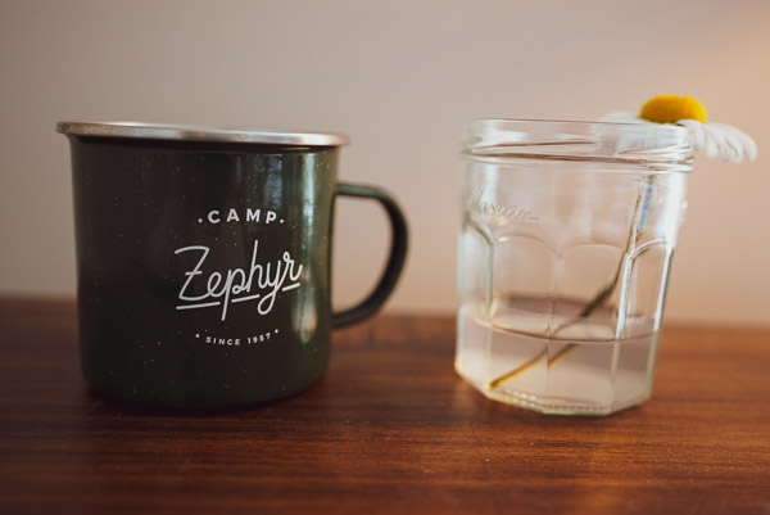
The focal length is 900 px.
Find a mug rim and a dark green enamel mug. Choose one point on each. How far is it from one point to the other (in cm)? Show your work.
Mug rim: pixel (200, 134), depth ≈ 26.1 cm
Dark green enamel mug: pixel (211, 261), depth ≈ 27.2 cm
Gap across the image ≈ 3.7 cm
Depth gap = 27.2 - 26.1 = 1.1 cm
Straight-line distance = √(gap across the image² + depth gap²) = √(3.7² + 1.1²) = 3.9 cm
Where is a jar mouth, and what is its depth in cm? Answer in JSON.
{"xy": [580, 144], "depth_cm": 28.6}
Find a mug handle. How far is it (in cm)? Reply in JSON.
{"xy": [392, 260], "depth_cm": 33.6}
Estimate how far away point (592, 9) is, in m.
0.389
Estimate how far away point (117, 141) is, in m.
0.267
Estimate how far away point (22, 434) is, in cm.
26.9
